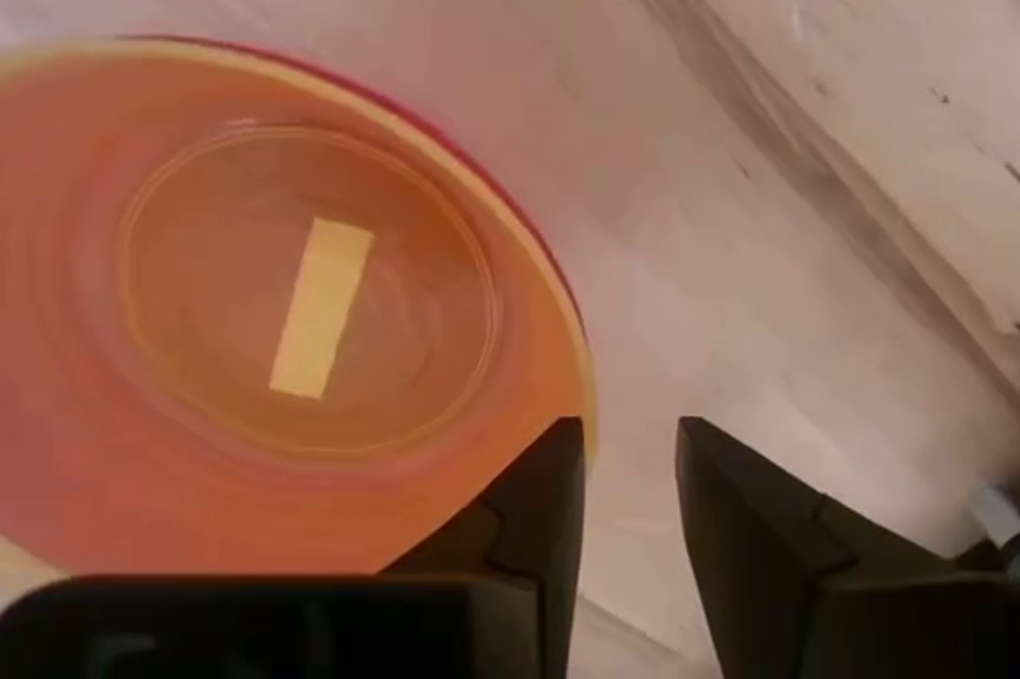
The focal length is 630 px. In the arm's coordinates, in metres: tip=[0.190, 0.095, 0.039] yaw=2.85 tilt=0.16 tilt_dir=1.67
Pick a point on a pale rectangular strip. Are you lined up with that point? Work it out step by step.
Pale rectangular strip: at (339, 242)
Going straight down, the gripper lands at: (609, 293)
Offset right in the picture ≈ -0.063 m
Offset up in the picture ≈ 0.018 m
Picture right, in the arm's axes = (cos(yaw), sin(yaw)) = (cos(2.85), sin(2.85)) = (-0.958, 0.287)
Picture up, in the arm's axes = (-sin(yaw), cos(yaw)) = (-0.287, -0.958)
Move = offset right * picture right + offset up * picture up = -0.063 * (-0.958, 0.287) + 0.018 * (-0.287, -0.958) = (0.055, -0.035) m
Target = tip + move = (0.190, 0.095) + (0.055, -0.035) = (0.245, 0.060) m
Length of the move = sqrt(0.055^2 + (-0.035)^2) = 0.065 m
Lined up (within 0.02 m)? 0.065 >= 0.02, so no
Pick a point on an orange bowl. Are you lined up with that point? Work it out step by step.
Orange bowl: at (275, 351)
Going straight down, the gripper lands at: (609, 293)
Offset right in the picture ≈ -0.083 m
Offset up in the picture ≈ -0.010 m
Picture right, in the arm's axes = (cos(yaw), sin(yaw)) = (cos(2.85), sin(2.85)) = (-0.958, 0.287)
Picture up, in the arm's axes = (-sin(yaw), cos(yaw)) = (-0.287, -0.958)
Move = offset right * picture right + offset up * picture up = -0.083 * (-0.958, 0.287) + (-0.010) * (-0.287, -0.958) = (0.082, -0.014) m
Target = tip + move = (0.190, 0.095) + (0.082, -0.014) = (0.272, 0.081) m
Length of the move = sqrt(0.082^2 + (-0.014)^2) = 0.083 m
Lined up (within 0.02 m)? 0.083 >= 0.02, so no
